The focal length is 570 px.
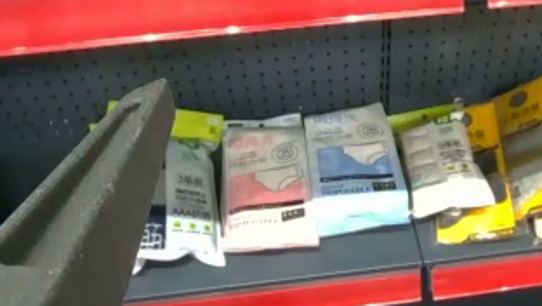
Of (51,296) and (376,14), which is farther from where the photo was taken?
(376,14)

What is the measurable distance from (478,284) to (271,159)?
0.30 m

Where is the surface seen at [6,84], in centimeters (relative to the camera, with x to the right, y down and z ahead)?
(-34.9, -9.3, 81.1)

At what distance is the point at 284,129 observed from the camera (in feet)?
2.62

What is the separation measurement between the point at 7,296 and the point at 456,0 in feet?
1.17

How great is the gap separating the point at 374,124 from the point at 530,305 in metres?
0.50

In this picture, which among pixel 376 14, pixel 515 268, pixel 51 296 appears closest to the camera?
pixel 51 296

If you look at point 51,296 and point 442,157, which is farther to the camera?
point 442,157

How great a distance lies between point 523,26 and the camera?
0.75 metres

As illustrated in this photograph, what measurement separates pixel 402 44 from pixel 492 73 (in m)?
0.15

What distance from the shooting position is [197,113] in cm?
80.8

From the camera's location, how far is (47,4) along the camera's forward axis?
0.38m

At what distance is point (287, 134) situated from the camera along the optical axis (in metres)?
0.79

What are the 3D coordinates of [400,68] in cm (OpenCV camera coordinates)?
(18.1, -11.8, 79.0)

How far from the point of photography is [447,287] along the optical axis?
68.0 cm

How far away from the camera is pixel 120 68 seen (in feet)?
2.60

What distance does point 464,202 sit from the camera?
0.68m

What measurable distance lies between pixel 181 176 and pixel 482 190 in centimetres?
37.8

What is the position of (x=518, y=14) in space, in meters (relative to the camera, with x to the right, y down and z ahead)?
(0.333, -0.186, 0.735)

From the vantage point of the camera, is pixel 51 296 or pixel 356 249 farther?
pixel 356 249

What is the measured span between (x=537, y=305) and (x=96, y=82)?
0.82 m

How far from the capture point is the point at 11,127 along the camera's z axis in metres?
0.86

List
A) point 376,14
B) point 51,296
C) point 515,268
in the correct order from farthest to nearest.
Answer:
1. point 515,268
2. point 376,14
3. point 51,296
